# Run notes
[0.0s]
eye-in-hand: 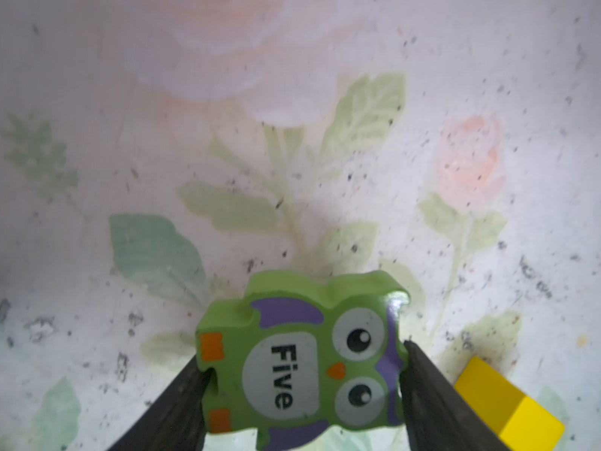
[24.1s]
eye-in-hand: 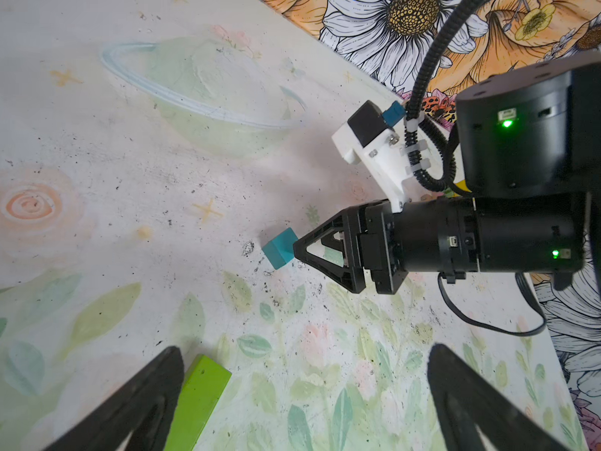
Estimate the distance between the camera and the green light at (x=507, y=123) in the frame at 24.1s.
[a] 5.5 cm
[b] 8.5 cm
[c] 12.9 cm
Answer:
c
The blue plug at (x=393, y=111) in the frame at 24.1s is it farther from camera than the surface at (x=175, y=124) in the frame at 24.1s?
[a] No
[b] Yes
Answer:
a
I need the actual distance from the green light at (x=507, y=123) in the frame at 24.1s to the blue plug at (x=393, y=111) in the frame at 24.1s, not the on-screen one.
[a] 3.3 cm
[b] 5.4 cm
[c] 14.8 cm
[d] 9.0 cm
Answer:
d
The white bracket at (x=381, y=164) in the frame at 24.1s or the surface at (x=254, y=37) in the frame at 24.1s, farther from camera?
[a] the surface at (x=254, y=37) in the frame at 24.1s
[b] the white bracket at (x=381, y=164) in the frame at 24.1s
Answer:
a
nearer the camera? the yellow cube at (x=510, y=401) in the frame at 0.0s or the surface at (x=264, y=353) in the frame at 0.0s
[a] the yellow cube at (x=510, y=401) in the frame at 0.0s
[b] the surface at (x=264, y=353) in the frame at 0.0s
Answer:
b
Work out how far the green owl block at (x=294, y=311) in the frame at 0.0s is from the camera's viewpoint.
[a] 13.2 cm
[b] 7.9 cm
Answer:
b
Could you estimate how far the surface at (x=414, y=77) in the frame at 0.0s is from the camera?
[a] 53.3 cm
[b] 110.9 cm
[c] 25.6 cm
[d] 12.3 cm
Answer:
d
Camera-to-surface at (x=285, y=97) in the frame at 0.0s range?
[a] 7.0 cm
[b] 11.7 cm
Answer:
b
